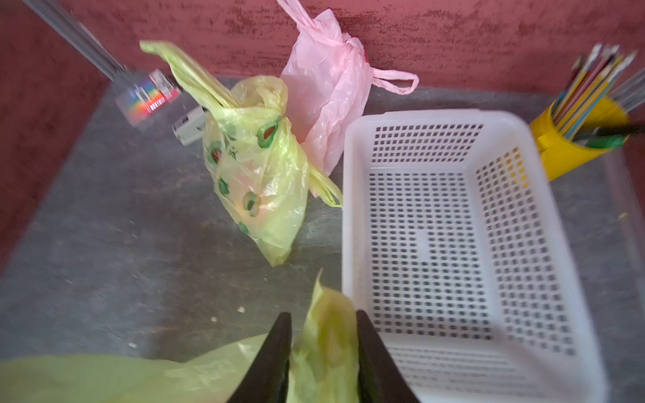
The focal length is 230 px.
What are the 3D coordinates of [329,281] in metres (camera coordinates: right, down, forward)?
(0.019, 0.134, 0.385)

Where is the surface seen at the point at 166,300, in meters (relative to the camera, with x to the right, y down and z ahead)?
(-0.269, 0.170, 0.401)

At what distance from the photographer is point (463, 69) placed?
458 millimetres

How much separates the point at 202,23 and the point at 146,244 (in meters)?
0.439

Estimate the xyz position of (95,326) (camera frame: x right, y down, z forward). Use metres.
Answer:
(-0.393, 0.213, 0.398)

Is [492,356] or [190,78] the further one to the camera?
[492,356]

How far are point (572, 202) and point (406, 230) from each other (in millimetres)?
279

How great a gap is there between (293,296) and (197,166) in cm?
32.7

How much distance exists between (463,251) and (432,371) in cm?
18.0

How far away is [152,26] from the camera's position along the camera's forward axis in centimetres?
50.6

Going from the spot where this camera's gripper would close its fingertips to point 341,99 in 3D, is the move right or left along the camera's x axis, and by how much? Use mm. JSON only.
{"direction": "right", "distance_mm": 32}

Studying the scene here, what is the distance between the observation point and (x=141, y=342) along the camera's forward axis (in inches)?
15.05

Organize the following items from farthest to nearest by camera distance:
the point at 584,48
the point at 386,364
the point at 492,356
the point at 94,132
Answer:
1. the point at 94,132
2. the point at 584,48
3. the point at 492,356
4. the point at 386,364

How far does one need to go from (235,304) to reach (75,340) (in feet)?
0.947

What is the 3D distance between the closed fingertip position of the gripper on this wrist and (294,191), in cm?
21.6

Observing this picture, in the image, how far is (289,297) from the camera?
383mm

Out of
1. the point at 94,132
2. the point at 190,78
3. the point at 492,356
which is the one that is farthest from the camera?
the point at 94,132

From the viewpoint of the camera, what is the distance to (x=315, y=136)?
33.9 cm

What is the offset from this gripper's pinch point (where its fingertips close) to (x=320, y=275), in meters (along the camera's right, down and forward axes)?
(0.002, 0.073, 0.290)

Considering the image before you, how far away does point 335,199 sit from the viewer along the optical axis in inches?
16.93

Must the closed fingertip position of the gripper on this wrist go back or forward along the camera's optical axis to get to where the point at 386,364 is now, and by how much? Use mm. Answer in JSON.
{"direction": "back", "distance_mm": 26}

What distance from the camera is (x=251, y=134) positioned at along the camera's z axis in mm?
269

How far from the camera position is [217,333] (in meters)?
0.376

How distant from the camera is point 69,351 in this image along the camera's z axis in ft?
1.275

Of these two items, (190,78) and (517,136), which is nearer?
(190,78)

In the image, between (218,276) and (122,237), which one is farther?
(122,237)

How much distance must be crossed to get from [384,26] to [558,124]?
0.308m
